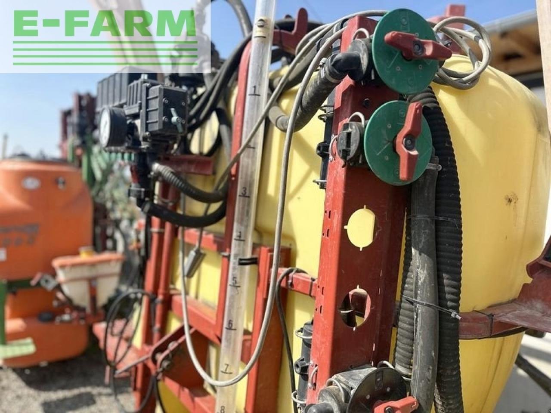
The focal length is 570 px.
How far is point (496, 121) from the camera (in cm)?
115.4
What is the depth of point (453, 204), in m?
1.062
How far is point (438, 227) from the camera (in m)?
1.062
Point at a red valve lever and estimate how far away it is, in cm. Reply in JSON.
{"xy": [409, 141], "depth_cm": 100.2}
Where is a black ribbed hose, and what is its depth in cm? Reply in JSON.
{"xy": [405, 310], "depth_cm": 107.7}
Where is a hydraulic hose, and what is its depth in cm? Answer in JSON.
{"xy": [318, 90], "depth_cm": 110.1}
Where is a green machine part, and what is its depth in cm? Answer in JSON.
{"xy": [385, 143], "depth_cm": 101.0}
